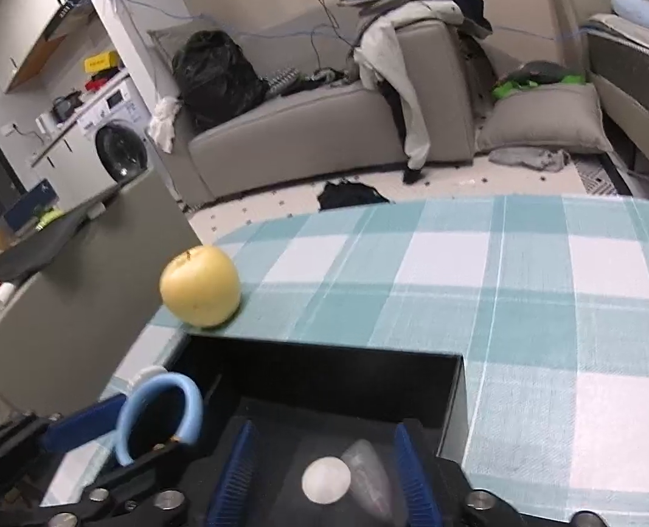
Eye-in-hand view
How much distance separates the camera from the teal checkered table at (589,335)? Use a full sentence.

From where the picture was taken, the teal checkered table at (589,335) is about 0.200 m away.

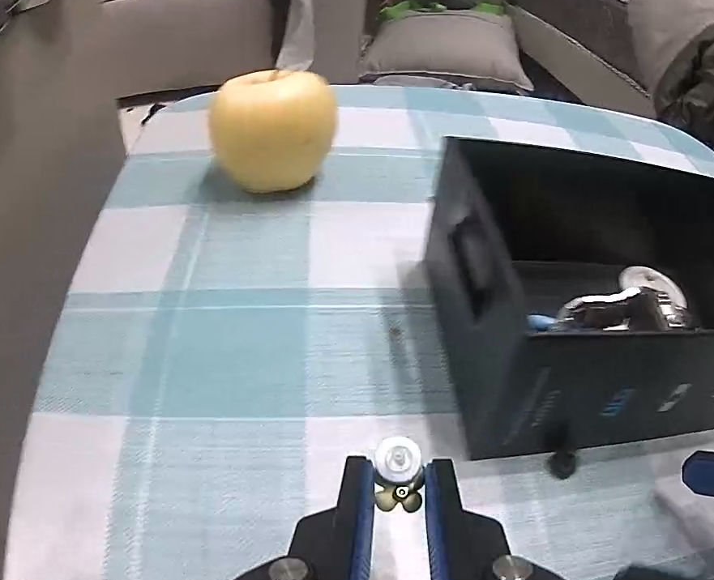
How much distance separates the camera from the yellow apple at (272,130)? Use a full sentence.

From where the picture was taken, the yellow apple at (272,130) is about 0.250 m away.

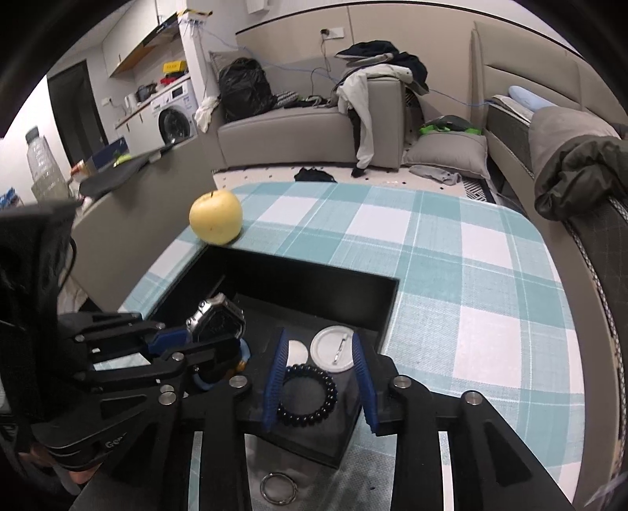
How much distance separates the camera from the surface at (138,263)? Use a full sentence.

From where the picture was taken, the surface at (138,263) is about 0.336 m away.

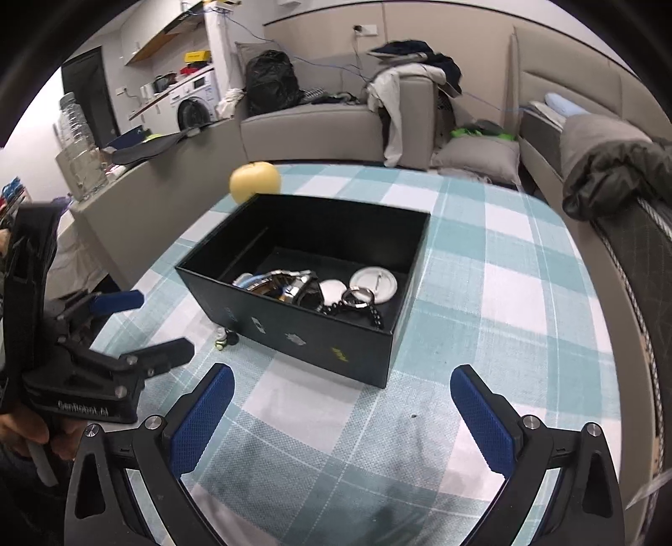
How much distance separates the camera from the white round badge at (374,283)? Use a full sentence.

From where the picture was taken, the white round badge at (374,283) is about 0.230 m away.

